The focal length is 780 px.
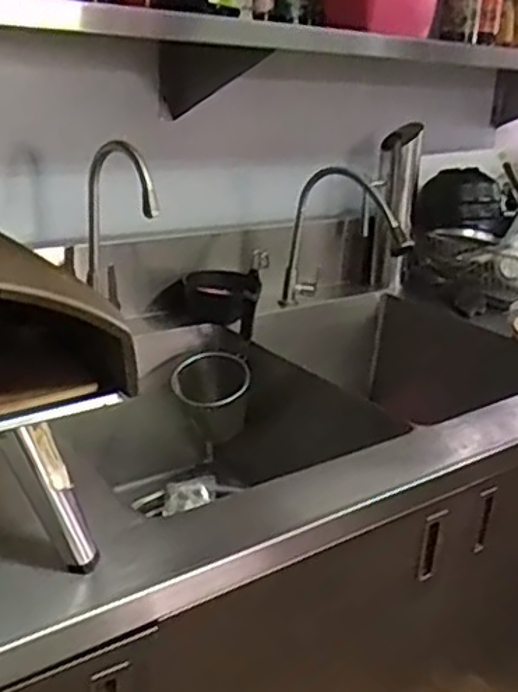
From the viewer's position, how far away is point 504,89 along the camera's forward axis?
206.0 centimetres

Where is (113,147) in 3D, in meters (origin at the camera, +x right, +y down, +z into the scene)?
(-0.229, -0.313, 1.247)

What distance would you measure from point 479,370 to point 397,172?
1.602ft

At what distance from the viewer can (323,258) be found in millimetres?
1898

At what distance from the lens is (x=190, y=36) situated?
1.398 m

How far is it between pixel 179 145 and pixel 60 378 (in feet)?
2.827

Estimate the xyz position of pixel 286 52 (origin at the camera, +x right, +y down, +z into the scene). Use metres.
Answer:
(0.050, -0.528, 1.428)

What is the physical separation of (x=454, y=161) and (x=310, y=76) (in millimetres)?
464

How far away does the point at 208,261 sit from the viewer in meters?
1.662

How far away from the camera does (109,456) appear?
1574 mm

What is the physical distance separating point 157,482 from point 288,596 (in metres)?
0.351

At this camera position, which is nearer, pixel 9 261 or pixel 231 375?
pixel 9 261

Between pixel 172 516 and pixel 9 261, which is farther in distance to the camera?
pixel 172 516

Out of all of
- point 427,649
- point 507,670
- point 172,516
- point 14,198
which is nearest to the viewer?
point 172,516

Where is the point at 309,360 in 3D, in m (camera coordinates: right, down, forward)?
(0.106, 0.031, 1.648)

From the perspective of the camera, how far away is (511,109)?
2.084 m

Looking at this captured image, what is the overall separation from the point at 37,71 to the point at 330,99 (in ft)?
1.822

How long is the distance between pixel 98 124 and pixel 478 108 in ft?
3.734

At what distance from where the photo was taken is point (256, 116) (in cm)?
152.8

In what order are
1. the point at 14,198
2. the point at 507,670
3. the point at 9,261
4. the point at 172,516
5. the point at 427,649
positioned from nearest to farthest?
the point at 9,261
the point at 172,516
the point at 14,198
the point at 427,649
the point at 507,670

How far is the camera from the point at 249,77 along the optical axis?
1473 millimetres

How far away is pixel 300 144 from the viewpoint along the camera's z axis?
1602 mm

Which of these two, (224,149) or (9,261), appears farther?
(224,149)
